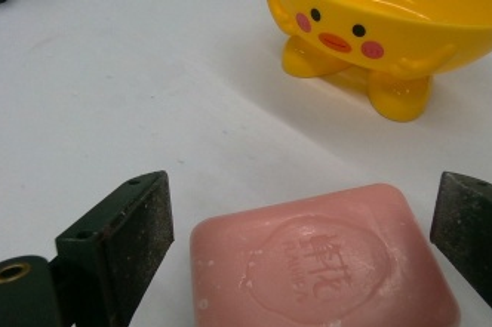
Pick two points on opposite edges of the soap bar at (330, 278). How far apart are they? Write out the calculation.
Actual size ≈ 7.3 cm
Edges: (194, 306), (432, 258)
Size in pixels = √((432 − 194)² + (306 − 258)²) = 243 px
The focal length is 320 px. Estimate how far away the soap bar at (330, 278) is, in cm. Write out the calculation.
Distance = focal length × actual size / size in pixels = 320 × 7.3 / 243 = 9.6 cm
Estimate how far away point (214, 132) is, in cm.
16.8
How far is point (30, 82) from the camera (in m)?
0.20
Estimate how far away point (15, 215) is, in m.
0.14
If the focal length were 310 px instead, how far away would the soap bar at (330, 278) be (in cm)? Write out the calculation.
Distance = focal length × actual size / size in pixels = 310 × 7.3 / 243 = 9.3 cm
